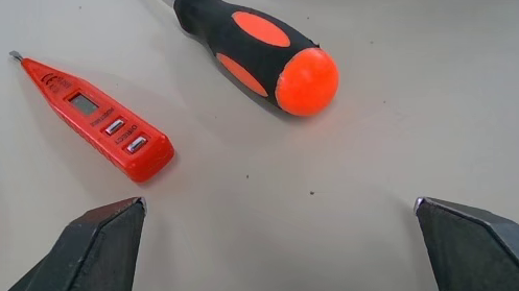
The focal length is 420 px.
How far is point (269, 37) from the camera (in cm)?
13.5
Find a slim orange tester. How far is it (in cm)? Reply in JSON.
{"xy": [134, 145], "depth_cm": 13.2}
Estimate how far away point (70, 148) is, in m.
0.15
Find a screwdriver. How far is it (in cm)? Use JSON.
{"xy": [263, 51], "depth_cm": 13.3}
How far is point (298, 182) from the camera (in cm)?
12.7
